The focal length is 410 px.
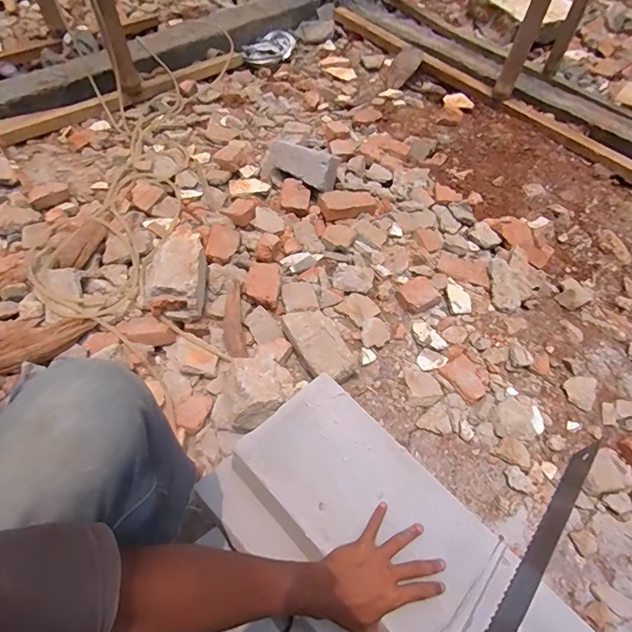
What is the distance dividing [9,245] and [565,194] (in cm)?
159.3

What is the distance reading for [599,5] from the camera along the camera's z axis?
1942 millimetres

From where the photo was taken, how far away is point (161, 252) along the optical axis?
0.97 meters

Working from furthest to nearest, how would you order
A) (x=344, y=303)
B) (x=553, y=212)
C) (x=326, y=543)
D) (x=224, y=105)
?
1. (x=224, y=105)
2. (x=553, y=212)
3. (x=344, y=303)
4. (x=326, y=543)

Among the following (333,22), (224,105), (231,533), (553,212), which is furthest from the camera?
(333,22)

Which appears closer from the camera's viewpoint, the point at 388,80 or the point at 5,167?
the point at 5,167

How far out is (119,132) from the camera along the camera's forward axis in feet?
4.47

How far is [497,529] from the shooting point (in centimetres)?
77.9

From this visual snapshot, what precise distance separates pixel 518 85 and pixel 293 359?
1.35 metres

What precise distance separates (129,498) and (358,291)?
2.636 ft

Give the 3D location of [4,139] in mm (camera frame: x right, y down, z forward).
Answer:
(-929, -524, 1243)

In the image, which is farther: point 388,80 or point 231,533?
point 388,80

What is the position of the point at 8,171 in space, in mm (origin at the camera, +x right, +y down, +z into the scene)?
(-853, -402, 1159)

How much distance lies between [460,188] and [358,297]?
583 mm

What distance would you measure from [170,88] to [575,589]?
178.6 centimetres

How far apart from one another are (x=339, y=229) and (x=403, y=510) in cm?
79.7

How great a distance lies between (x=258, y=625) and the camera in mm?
587

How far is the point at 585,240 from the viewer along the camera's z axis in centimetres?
123.2

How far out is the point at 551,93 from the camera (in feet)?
4.88

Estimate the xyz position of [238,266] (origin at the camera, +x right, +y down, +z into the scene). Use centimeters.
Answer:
(-20.5, -13.0, 109.8)

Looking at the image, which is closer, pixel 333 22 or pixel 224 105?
pixel 224 105

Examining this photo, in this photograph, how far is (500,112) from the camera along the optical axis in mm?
1508

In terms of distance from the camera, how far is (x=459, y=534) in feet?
1.89
